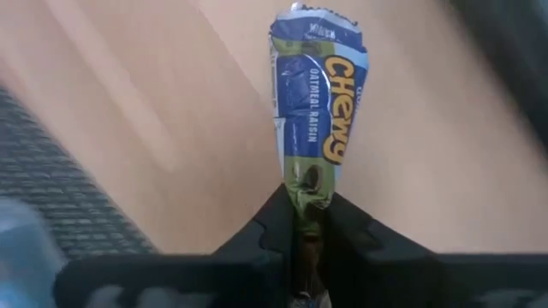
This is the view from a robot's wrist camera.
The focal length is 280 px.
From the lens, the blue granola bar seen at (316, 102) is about 0.082 metres away.
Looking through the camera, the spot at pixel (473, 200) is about 0.131 metres away.
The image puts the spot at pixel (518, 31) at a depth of 0.124 metres.
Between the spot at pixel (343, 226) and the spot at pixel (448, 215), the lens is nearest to the spot at pixel (343, 226).
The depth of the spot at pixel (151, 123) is 0.130 metres.
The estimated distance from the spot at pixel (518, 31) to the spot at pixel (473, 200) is 0.079 metres.
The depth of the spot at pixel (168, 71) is 0.129 metres.
